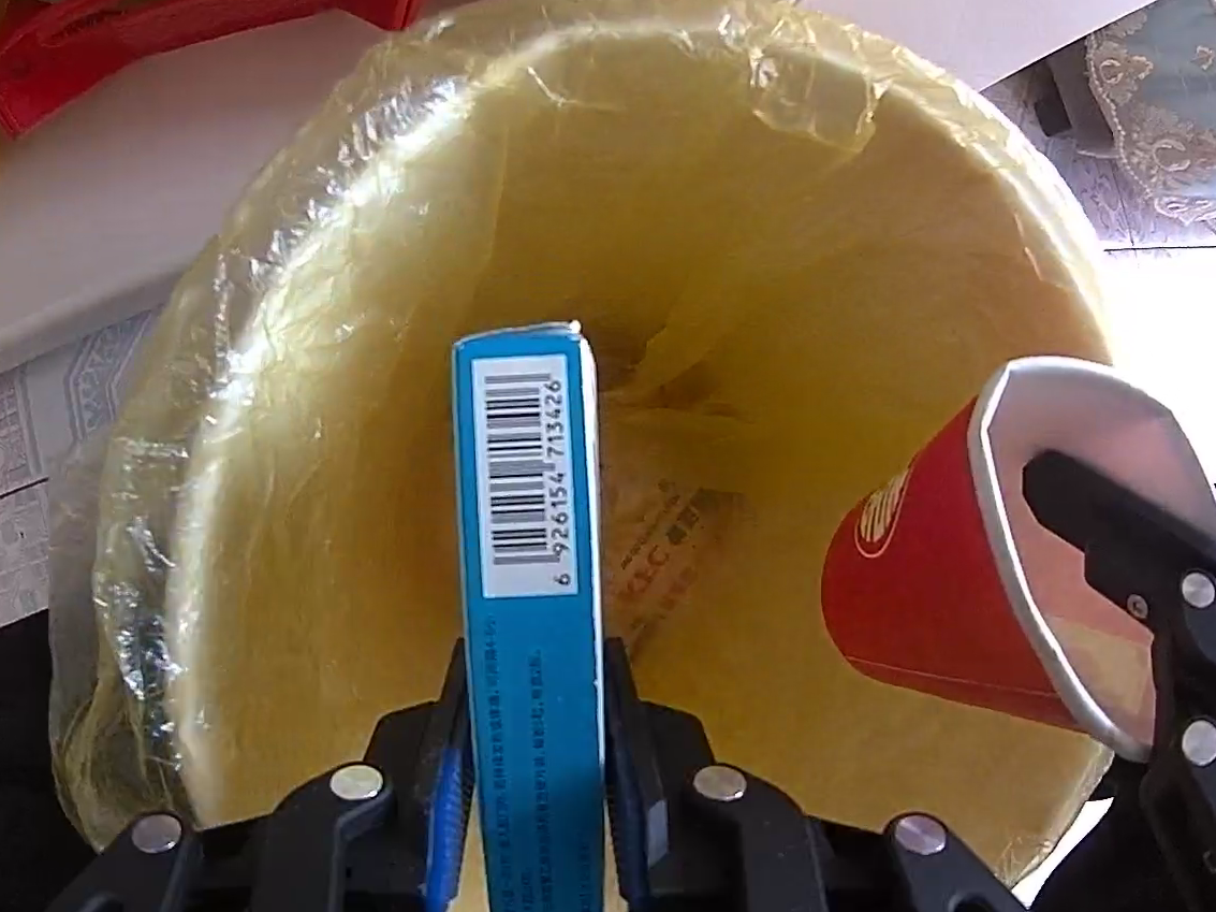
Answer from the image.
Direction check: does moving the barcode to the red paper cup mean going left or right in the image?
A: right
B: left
A: right
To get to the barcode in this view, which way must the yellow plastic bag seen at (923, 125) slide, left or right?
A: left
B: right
A: left
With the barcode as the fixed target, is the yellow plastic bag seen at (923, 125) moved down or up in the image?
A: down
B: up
A: down
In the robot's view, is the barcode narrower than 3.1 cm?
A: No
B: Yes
B: Yes
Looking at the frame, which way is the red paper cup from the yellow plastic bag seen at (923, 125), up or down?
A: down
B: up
A: down
